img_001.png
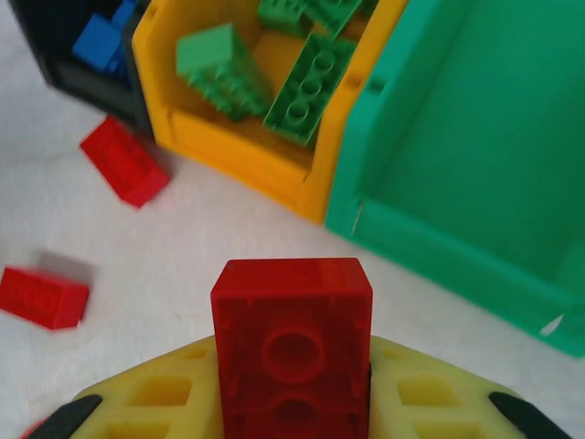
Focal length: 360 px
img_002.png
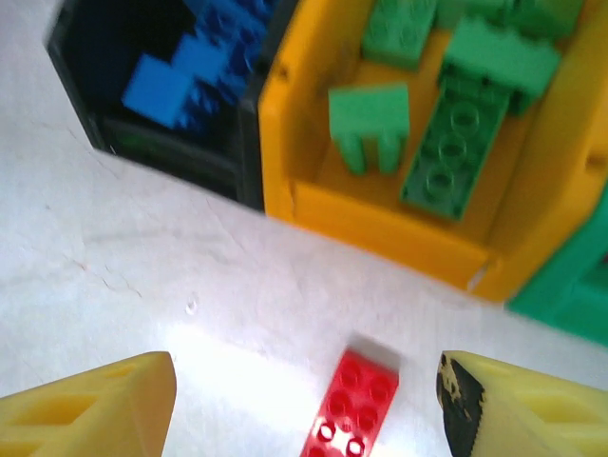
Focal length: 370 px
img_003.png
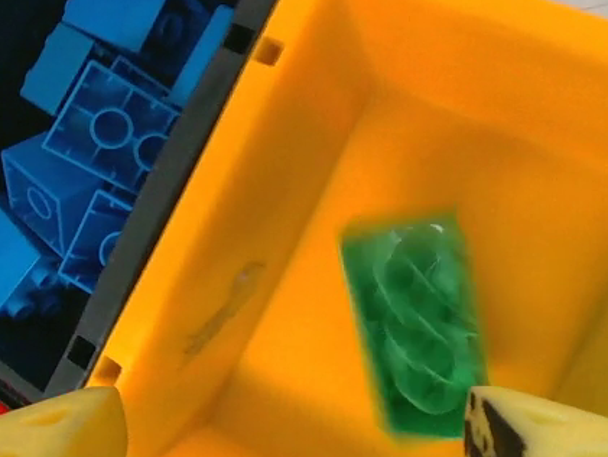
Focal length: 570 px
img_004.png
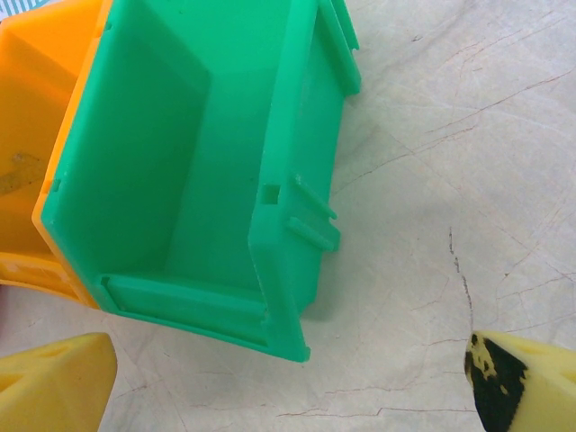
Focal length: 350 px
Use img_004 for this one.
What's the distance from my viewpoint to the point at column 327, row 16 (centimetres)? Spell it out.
Fourteen centimetres.
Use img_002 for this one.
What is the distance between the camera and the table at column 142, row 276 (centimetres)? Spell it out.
Twenty-five centimetres.
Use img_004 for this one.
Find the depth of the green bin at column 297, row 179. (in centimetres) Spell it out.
Twelve centimetres.
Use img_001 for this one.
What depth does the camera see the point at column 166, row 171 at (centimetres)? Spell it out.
Twenty-six centimetres.
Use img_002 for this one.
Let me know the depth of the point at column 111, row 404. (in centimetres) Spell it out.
Seven centimetres.
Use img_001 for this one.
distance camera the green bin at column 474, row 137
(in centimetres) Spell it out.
Nineteen centimetres.
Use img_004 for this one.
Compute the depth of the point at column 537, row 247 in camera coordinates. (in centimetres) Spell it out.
Fifteen centimetres.
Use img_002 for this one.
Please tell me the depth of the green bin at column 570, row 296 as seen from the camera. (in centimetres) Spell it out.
Fifteen centimetres.
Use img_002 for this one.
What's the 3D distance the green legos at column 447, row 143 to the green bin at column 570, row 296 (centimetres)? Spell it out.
Eight centimetres.
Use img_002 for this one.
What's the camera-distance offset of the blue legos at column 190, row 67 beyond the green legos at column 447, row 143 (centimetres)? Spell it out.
Three centimetres.
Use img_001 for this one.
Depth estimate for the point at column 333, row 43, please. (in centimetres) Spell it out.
Twenty centimetres.
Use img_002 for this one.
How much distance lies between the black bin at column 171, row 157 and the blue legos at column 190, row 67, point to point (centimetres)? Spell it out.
Five centimetres.
